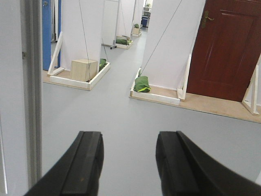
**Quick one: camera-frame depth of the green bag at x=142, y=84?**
2.58 m

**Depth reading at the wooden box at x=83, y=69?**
2.66 m

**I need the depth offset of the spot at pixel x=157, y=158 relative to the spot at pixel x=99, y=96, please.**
-2.35 m

